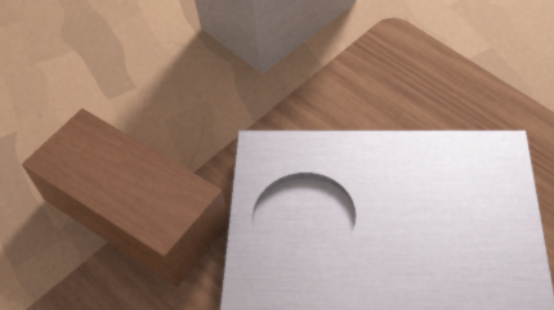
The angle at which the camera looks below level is 55°.
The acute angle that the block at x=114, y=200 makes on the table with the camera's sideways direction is 36°.
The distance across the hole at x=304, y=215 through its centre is 5.5 cm.
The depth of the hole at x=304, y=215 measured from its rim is 0.6 cm.
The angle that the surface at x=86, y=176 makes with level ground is 0°.
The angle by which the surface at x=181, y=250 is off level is 90°.
